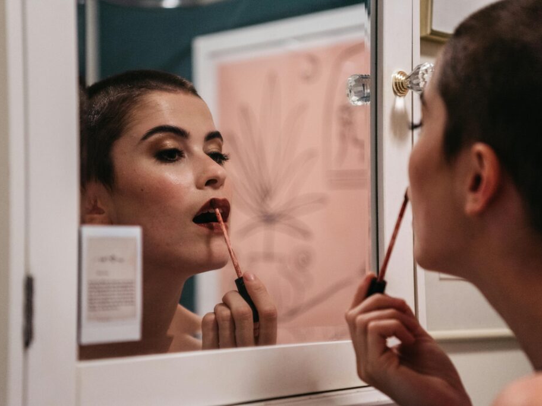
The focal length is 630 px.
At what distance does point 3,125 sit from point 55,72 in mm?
82

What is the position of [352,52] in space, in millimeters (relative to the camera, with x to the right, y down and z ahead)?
(138, -256, 1074)

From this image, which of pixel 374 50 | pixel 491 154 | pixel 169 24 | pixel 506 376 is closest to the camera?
pixel 491 154

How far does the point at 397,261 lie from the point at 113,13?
1.90 ft

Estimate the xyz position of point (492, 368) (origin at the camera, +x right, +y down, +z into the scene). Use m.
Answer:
(0.47, 0.35, 1.35)

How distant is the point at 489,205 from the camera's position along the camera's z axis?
0.70m

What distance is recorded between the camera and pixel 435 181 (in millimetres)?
764

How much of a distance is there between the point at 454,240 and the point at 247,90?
17.2 inches

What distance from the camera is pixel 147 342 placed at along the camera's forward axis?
76 centimetres

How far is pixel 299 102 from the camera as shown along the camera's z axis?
1105mm

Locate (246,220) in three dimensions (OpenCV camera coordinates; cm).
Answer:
(-4, 3, 92)

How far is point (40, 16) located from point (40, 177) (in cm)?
18

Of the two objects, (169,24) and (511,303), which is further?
(169,24)

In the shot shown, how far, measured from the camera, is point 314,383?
92 centimetres

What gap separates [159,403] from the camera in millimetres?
750

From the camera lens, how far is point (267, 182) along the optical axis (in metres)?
0.97

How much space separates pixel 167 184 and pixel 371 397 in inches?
18.3

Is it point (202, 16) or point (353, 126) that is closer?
point (202, 16)

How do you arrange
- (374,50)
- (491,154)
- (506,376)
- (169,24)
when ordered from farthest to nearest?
(506,376) > (374,50) > (169,24) > (491,154)

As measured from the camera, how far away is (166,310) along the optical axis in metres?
0.80

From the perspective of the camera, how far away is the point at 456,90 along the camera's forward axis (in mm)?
730

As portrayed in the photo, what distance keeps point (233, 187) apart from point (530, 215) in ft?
1.31

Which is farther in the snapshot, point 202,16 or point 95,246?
point 202,16
